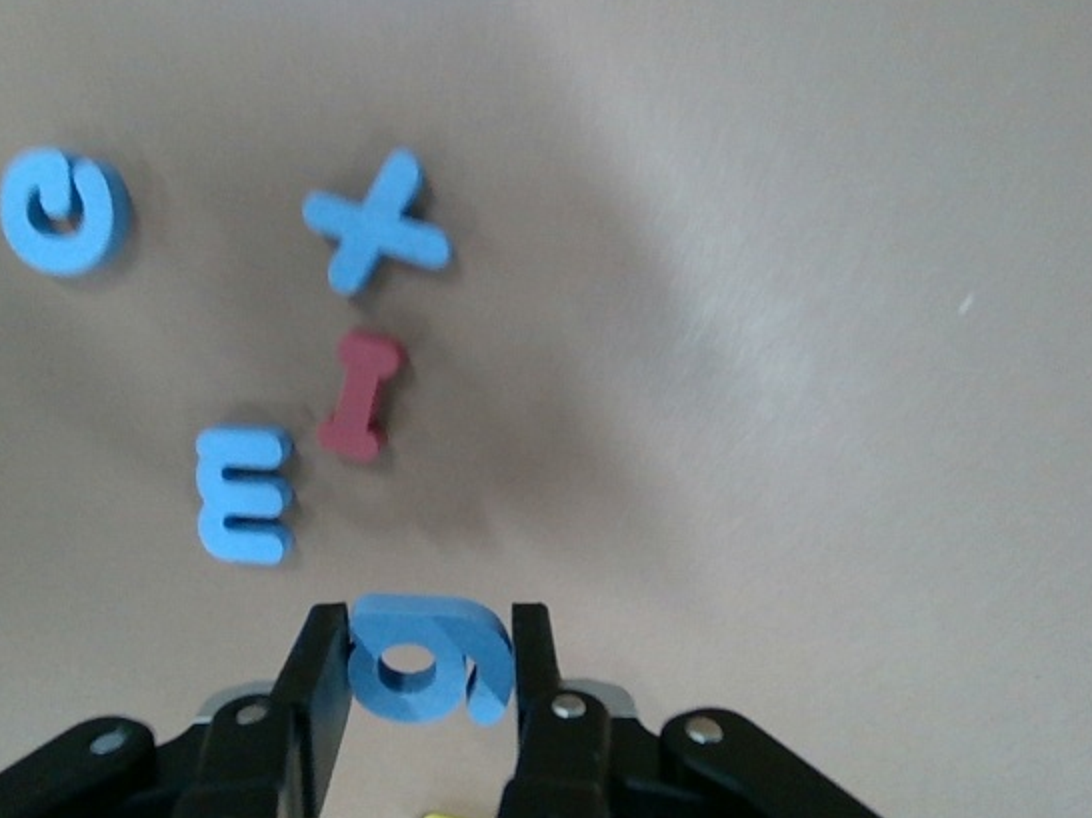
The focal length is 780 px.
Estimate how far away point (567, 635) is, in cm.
21.1
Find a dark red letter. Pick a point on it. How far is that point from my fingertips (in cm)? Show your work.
Where the fingertips would meet: at (429, 642), depth ≈ 16.4 cm
Dark red letter: at (361, 391), depth ≈ 19.8 cm
Forward = object depth - fingertip depth = 19.8 - 16.4 = 3.4 cm
Right of the fingertips ≈ -2.0 cm
Down from the fingertips ≈ -5.2 cm
Distance = sqrt(forward^2 + right^2 + down^2) = sqrt(3.4^2 + (-2.0)^2 + (-5.2)^2) = 6.5 cm
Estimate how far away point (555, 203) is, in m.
0.193
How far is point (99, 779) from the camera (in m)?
0.100
